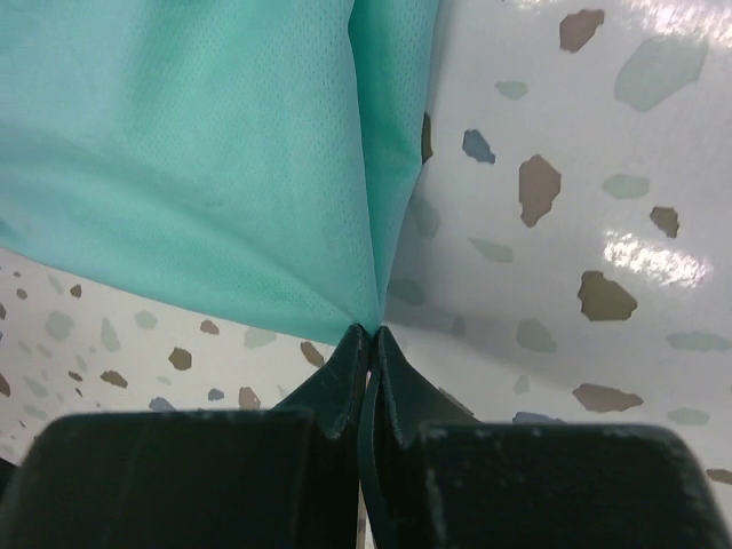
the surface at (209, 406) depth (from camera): 22.7 cm
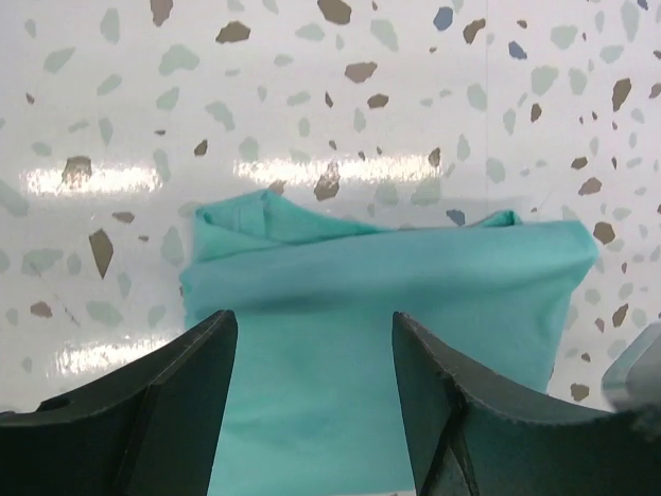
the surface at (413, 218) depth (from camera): 27.3 cm
